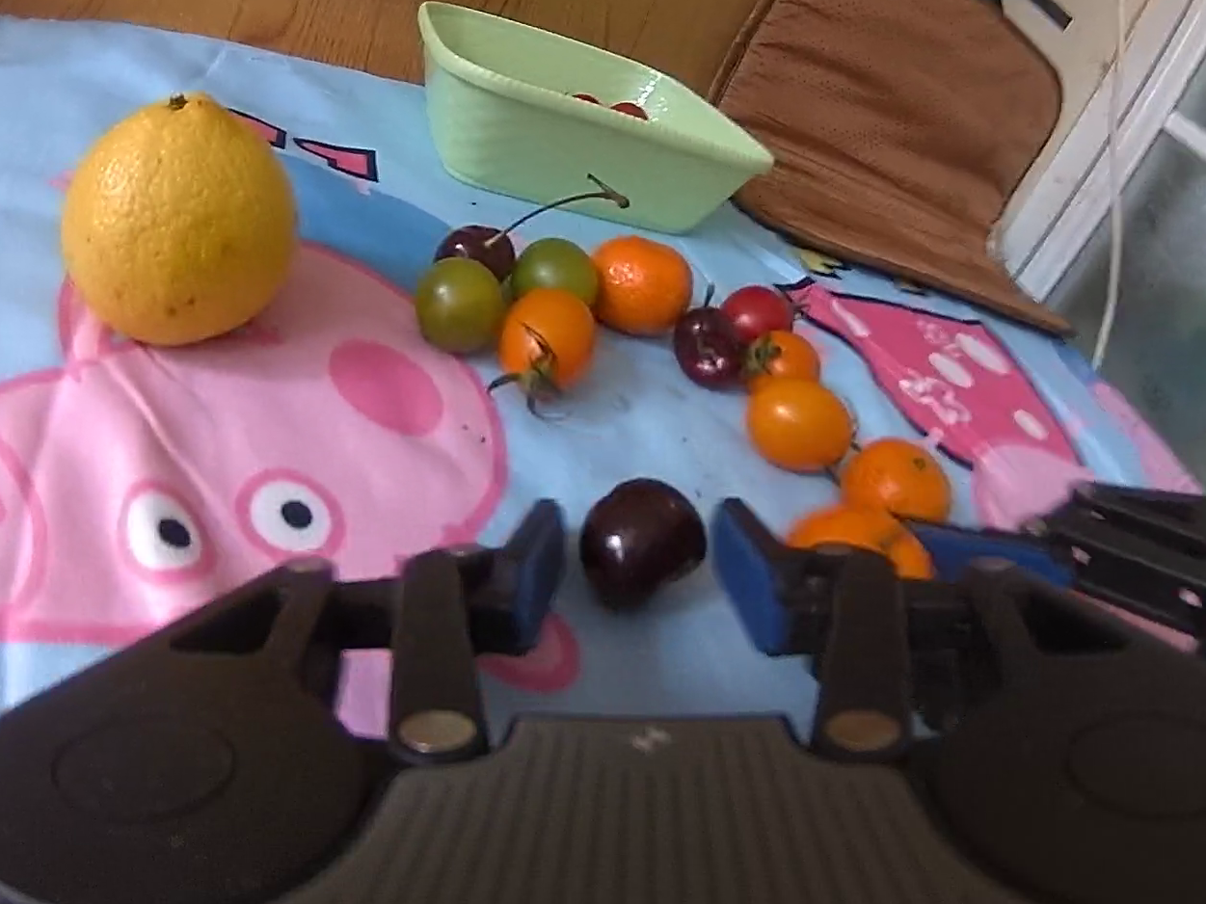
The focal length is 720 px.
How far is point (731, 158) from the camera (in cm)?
31.3
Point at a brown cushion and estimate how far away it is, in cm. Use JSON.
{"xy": [893, 121], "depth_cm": 55.5}
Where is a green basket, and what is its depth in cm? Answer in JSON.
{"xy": [579, 136], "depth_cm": 28.6}
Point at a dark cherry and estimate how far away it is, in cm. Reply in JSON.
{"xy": [642, 541], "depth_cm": 14.5}
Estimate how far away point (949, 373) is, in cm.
36.2
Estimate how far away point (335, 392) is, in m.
0.170
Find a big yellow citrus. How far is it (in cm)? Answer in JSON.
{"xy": [176, 220], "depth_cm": 13.1}
